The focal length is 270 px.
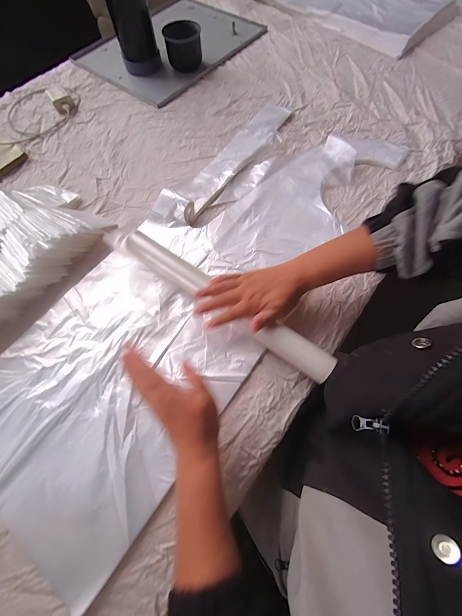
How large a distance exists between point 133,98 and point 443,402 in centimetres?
81.3

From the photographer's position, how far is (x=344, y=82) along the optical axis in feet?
2.065

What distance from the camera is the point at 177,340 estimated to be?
0.401 m

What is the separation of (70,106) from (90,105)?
0.142 ft

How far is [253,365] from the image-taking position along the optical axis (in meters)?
0.382

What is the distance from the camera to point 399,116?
0.579 m

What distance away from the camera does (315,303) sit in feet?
1.386

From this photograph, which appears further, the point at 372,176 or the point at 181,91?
the point at 181,91

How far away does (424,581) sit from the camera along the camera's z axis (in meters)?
0.122

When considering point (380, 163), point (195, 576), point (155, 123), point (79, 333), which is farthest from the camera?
point (155, 123)

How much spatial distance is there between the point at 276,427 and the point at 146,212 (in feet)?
1.405

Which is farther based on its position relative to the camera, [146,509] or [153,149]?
[153,149]

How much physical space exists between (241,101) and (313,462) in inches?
28.75

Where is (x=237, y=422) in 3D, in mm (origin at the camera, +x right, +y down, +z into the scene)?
(8, 151, 357)

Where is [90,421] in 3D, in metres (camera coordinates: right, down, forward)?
(-0.185, 0.149, 0.354)

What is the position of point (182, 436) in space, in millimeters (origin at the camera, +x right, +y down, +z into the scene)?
(-50, 132, 276)

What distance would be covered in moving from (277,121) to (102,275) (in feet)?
1.556

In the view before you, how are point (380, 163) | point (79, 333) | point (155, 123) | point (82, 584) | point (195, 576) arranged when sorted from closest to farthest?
point (195, 576)
point (82, 584)
point (79, 333)
point (380, 163)
point (155, 123)

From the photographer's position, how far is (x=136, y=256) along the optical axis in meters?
0.434

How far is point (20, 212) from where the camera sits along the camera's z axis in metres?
0.442

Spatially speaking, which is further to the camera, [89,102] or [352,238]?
[89,102]

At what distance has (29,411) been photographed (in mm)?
359

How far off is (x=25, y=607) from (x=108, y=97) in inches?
35.45
